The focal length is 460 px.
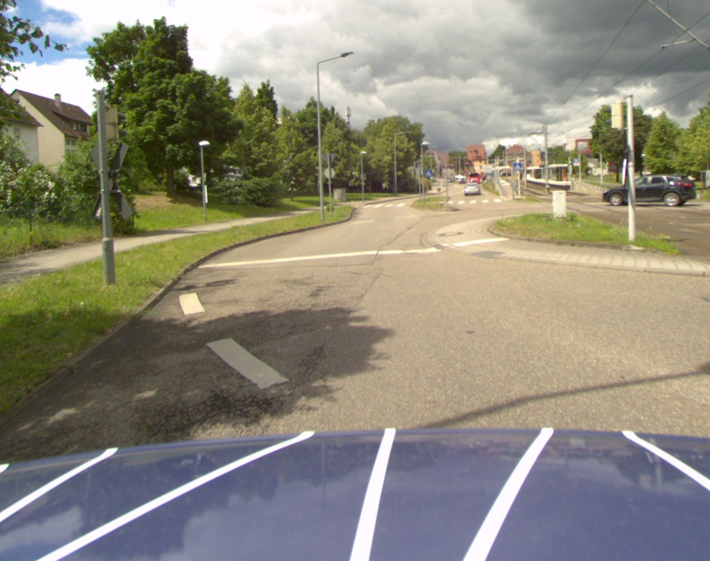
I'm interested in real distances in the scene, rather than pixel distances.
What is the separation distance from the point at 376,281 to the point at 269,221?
1693cm

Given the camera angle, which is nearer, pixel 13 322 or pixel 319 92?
pixel 13 322

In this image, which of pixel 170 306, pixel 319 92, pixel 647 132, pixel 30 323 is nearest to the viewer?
pixel 30 323

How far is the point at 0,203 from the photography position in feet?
60.6

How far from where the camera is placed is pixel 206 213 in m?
23.2

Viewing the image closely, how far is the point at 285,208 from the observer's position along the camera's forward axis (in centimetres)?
3461

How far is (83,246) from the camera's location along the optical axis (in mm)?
14810

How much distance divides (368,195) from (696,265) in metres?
49.2

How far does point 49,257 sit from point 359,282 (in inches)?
356

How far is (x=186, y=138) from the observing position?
2581cm

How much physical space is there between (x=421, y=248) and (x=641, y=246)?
218 inches

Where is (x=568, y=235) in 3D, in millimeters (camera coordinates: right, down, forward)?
(5476, -1150, 11453)

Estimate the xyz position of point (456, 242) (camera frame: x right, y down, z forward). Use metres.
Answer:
(2.94, -1.11, 13.18)

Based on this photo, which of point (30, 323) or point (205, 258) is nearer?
point (30, 323)

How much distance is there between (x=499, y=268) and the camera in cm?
875

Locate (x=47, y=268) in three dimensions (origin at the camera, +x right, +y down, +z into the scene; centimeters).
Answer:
(-676, -36, 1099)

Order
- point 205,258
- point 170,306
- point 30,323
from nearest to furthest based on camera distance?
point 30,323 → point 170,306 → point 205,258

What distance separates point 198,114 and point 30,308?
2153 centimetres

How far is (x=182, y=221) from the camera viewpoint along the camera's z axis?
2265 centimetres

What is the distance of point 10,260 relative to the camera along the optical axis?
12.1m

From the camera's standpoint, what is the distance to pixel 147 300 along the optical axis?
304 inches

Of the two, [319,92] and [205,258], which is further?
[319,92]

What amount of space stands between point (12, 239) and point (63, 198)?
5959mm
